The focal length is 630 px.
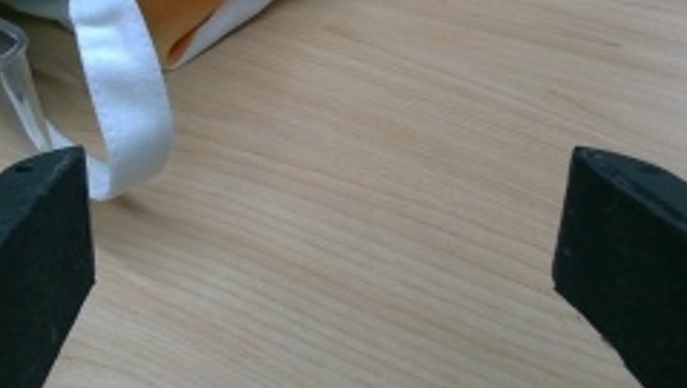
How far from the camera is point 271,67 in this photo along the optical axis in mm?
325

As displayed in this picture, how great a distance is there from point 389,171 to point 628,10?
0.21 meters

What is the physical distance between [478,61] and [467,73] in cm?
1.3

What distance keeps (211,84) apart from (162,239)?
10.1 cm

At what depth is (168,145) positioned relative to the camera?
0.22 metres

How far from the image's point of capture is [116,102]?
20.7 cm

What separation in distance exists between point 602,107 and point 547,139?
4.2cm

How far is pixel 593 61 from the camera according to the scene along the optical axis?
35.1 cm

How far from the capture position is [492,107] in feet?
1.04

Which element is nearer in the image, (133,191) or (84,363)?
(84,363)

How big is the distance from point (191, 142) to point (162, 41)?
0.224 ft

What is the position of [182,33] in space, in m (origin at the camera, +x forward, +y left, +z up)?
(0.317, 0.085, 0.085)

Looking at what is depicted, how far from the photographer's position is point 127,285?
0.743 ft

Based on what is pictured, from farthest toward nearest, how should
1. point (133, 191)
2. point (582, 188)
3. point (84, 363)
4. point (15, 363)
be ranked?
point (133, 191) → point (84, 363) → point (582, 188) → point (15, 363)

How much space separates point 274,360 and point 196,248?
2.18 inches

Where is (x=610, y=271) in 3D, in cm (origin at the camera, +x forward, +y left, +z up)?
(9.4, -3.7, -1.1)

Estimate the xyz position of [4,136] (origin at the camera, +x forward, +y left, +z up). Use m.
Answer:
(0.271, 0.156, 0.026)

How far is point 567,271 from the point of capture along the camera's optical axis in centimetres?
10.4

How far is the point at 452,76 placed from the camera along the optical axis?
1.093 feet

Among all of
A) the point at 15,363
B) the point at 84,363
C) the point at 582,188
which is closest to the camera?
the point at 15,363

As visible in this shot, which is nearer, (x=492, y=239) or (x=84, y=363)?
(x=84, y=363)

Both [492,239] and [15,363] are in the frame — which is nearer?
[15,363]

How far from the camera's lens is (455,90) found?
0.32 m
